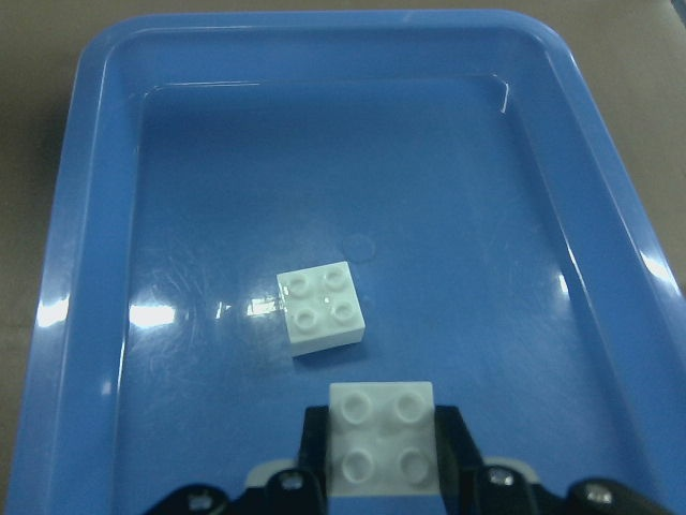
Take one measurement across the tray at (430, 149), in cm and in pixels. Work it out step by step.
Actual size ~ 26.3 cm
Edges: (45, 263), (665, 260)
Apparent size = sqrt((665 - 45)**2 + (263 - 260)**2) = 620 px
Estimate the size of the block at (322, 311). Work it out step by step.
Actual size ~ 3.5 cm
Edges: (314, 268), (329, 347)
Apparent size = sqrt((329 - 314)**2 + (347 - 268)**2) = 80 px
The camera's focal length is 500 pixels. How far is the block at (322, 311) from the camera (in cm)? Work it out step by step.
Distance from the camera = focal length * actual size / apparent size = 500 * 3.5 / 80 = 21.9 cm
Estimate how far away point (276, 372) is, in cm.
21.5
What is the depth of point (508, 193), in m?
0.27
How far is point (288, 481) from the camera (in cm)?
11.2
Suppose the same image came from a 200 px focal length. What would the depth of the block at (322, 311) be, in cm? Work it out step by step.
Distance from the camera = focal length * actual size / apparent size = 200 * 3.5 / 80 = 8.8 cm
